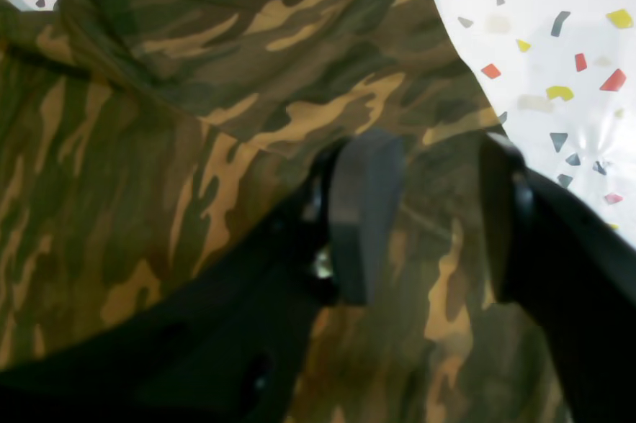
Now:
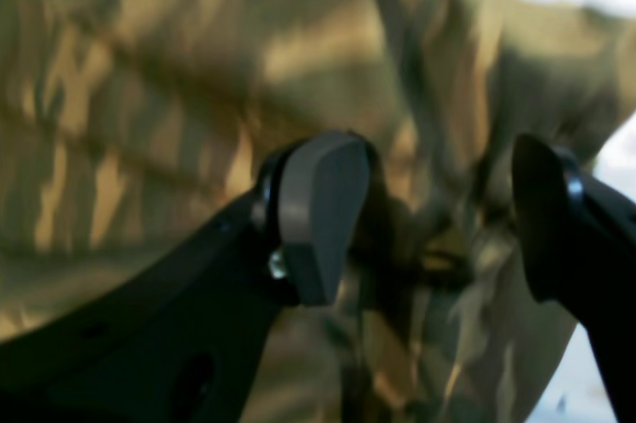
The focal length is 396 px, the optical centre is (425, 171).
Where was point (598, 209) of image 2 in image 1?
on the gripper
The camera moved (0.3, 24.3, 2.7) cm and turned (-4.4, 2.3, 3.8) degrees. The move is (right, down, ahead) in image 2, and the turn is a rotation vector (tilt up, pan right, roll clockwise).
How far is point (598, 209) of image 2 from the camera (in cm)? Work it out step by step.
Match in image 1: it moves with the camera, so can't triangulate
Depth by eye ≈ 7.7 cm
